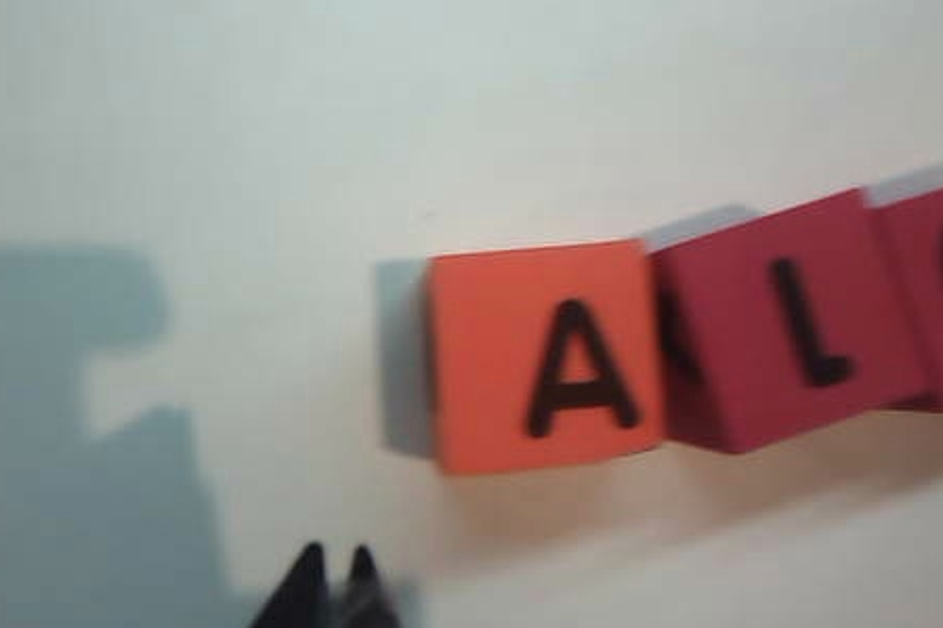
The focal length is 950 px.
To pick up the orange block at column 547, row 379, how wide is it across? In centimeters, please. 5.3 centimetres
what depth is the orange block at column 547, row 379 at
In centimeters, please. Maybe 22.3 centimetres.
